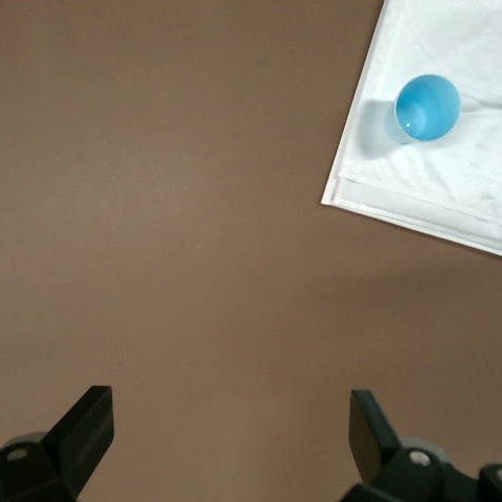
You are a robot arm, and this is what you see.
More than 4 centimeters wide: is that true of the blue cup?
yes
how far away is the white cloth from the camera in this shot
Roughly is fine.
around 55 centimeters
In this picture, how far from the camera is the blue cup? Roughly is fine.
around 51 centimeters
